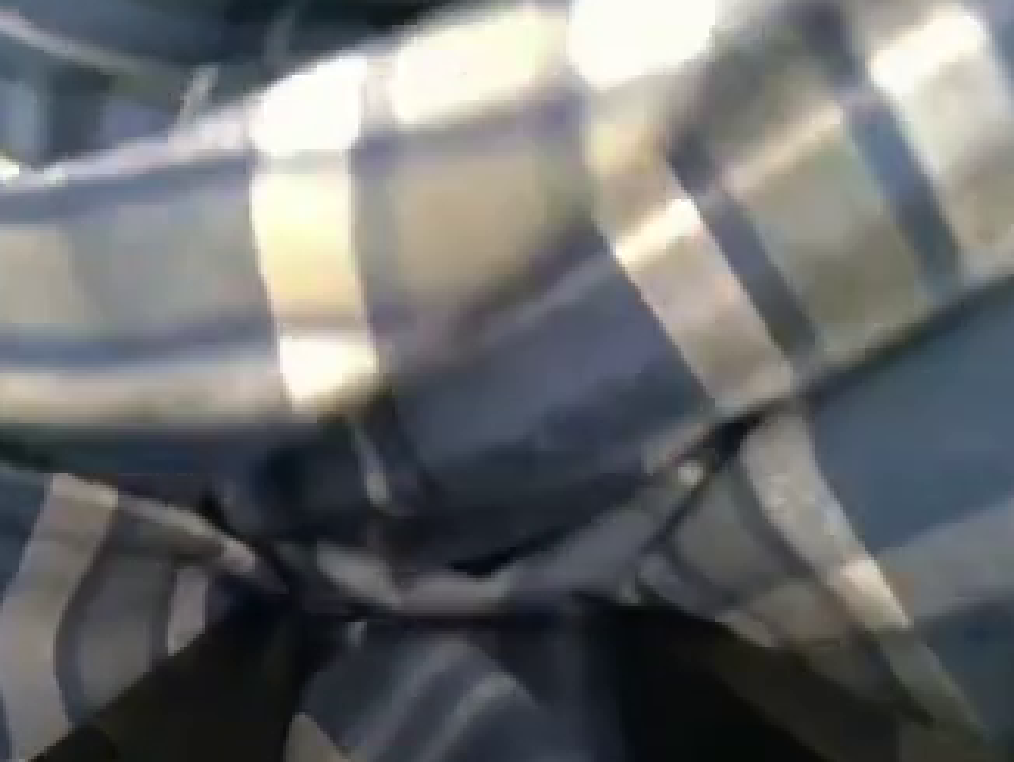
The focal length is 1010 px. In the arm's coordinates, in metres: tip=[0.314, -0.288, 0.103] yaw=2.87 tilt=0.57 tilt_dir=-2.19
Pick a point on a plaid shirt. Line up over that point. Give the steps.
Plaid shirt: at (430, 657)
Where the gripper would land: (461, 655)
Offset right in the picture: about -0.008 m
Offset up in the picture: about 0.000 m
Picture right, in the arm's axes = (cos(yaw), sin(yaw)) = (cos(2.87), sin(2.87)) = (-0.963, 0.268)
Picture up, in the arm's axes = (-sin(yaw), cos(yaw)) = (-0.268, -0.963)
Move = offset right * picture right + offset up * picture up = -0.008 * (-0.963, 0.268) + 0.000 * (-0.268, -0.963) = (0.008, -0.002) m
Goal = tip + move = (0.314, -0.288) + (0.008, -0.002) = (0.322, -0.290) m
Length of the move = sqrt(0.008^2 + (-0.002)^2) = 0.008 m
Already lined up (within 0.02 m)? 0.008 < 0.02, so yes
